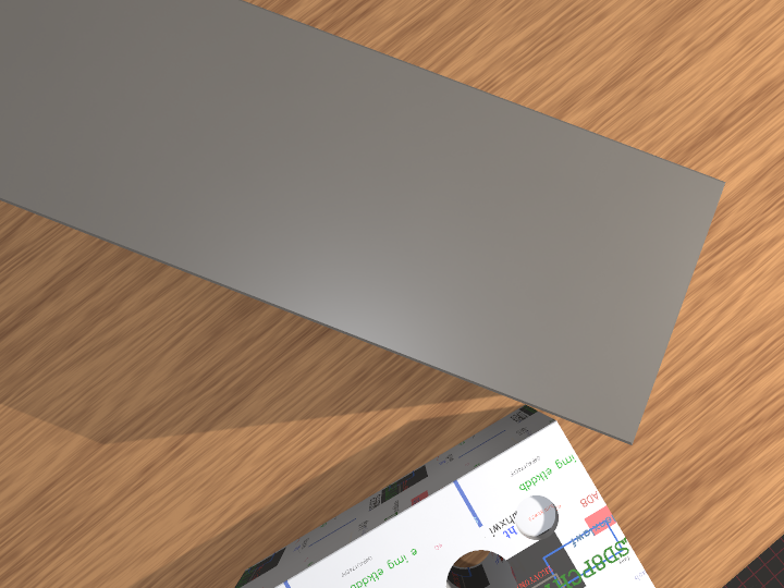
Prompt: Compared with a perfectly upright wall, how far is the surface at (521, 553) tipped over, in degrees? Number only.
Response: 90

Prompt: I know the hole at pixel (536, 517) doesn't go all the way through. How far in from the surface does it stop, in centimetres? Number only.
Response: 0.6

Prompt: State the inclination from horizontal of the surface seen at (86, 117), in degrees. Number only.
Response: 0

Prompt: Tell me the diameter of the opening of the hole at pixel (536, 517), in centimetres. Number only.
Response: 2.1

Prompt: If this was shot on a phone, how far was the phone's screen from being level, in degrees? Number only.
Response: 4

